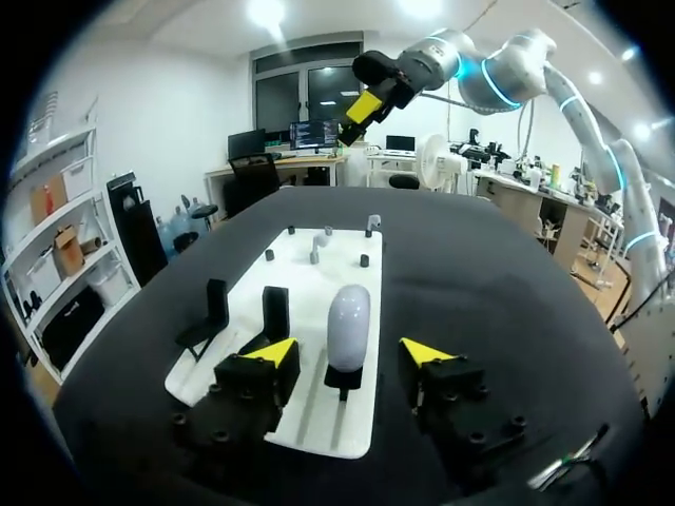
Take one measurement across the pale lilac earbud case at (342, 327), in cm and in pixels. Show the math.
True size ≈ 2.1 cm
Edges: (328, 327), (367, 329)
Size in the image = √((367 - 328)² + (329 - 327)²) = 39 px
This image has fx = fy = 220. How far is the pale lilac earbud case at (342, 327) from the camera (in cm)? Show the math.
Distance = focal length · true size / size in the image = 220 · 2.1 / 39 = 11.8 cm
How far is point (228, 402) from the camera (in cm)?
5.9
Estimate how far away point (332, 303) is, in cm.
12.1
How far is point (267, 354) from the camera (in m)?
0.090
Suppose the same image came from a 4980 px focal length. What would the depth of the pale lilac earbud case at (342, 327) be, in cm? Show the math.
Distance = focal length · true size / size in the image = 4980 · 2.1 / 39 = 268.2 cm
